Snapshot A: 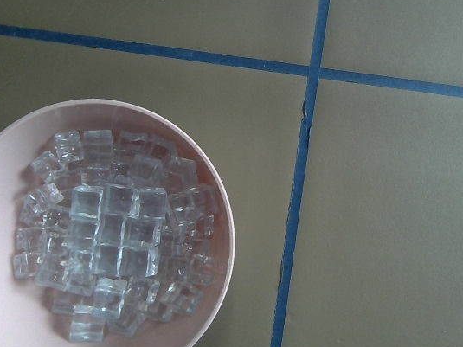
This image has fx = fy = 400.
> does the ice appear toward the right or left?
left
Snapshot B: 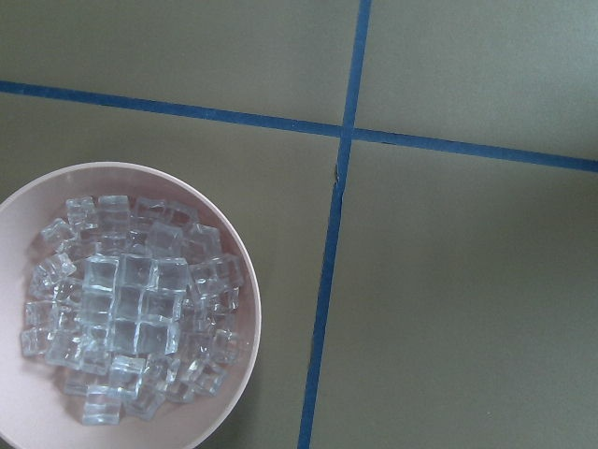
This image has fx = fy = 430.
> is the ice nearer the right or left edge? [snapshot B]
left
